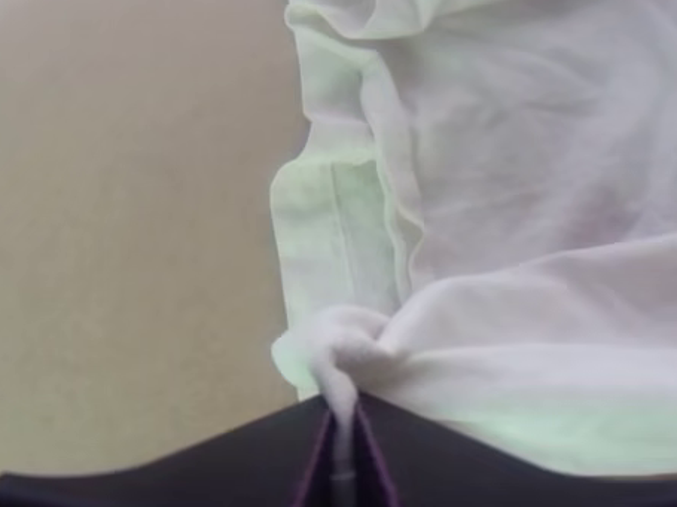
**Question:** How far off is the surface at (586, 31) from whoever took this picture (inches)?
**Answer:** About 9 in from the camera.

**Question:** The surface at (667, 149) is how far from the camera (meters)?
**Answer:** Roughly 0.20 m from the viewpoint.

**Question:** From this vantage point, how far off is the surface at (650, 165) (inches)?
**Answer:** Around 8 in.

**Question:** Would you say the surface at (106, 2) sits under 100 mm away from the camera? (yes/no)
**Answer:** no

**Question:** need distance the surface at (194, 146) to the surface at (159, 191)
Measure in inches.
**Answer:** It's about 1 in.

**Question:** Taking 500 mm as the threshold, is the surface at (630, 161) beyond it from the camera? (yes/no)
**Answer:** no

